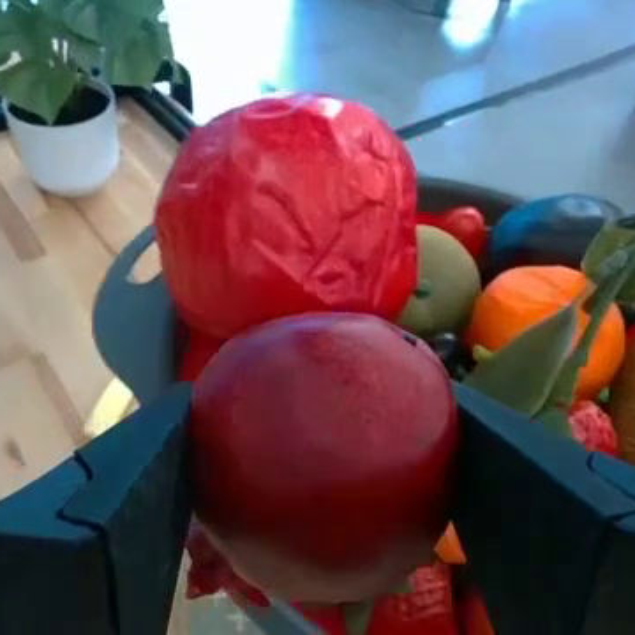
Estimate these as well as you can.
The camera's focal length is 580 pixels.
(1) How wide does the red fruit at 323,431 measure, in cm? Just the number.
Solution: 3.9
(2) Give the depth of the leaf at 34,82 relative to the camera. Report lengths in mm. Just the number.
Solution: 407
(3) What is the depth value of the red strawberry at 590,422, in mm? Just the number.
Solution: 146
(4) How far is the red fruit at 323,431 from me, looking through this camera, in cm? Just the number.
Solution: 7.8
